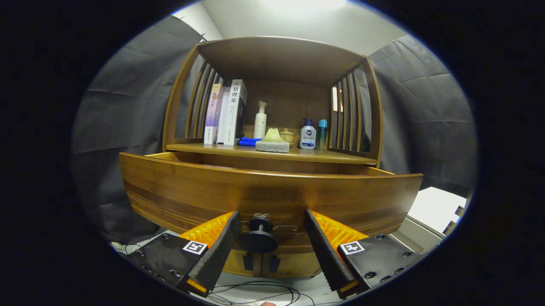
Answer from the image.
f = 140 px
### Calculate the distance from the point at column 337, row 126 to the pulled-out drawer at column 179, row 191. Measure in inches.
~22.5 inches

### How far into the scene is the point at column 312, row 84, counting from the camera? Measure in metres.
~0.575 metres

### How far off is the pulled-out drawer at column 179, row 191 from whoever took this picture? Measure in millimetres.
~141 millimetres

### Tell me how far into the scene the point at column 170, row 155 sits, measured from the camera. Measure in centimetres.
~27.1 centimetres

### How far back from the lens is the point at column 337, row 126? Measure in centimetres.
~52.2 centimetres

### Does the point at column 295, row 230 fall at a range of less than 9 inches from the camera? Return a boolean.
true

